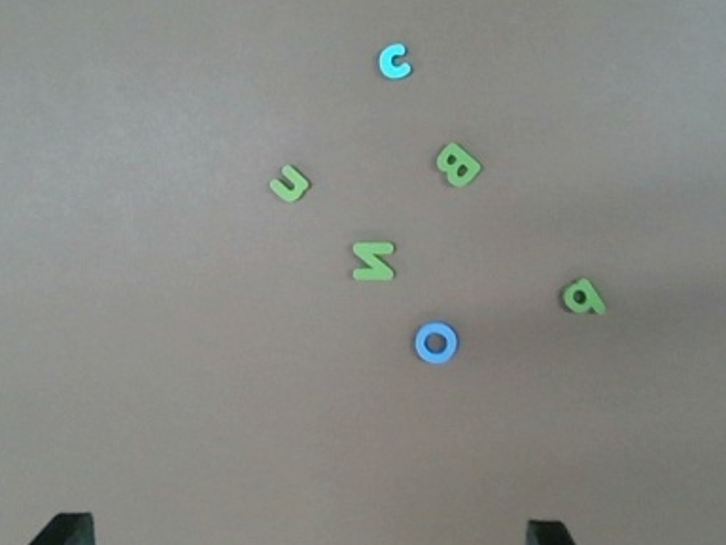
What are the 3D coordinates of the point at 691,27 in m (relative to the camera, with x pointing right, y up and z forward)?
(0.255, 0.190, 0.569)

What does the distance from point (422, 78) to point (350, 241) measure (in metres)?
0.139

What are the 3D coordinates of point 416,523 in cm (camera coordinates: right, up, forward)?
(4.6, -21.3, 62.1)

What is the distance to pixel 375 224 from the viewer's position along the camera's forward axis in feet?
1.934

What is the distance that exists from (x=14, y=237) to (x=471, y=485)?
16.92 inches

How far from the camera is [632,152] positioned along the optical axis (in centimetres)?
58.2

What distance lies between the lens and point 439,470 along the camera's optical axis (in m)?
0.615

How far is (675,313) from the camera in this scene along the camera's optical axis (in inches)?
23.53

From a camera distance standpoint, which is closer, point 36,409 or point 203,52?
point 203,52

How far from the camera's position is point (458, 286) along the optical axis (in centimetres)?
59.5

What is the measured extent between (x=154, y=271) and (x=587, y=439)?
1.260ft

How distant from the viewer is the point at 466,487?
617 millimetres

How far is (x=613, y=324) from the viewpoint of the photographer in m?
0.599

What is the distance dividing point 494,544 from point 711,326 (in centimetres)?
25.7

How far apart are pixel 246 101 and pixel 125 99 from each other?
9.6 centimetres

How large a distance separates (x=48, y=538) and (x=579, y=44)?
1.776 feet

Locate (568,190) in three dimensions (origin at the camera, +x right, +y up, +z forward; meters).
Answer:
(0.163, 0.066, 0.586)

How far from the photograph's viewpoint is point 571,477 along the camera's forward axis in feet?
2.019

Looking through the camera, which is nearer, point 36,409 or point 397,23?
point 397,23

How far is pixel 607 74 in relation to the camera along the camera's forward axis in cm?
57.4
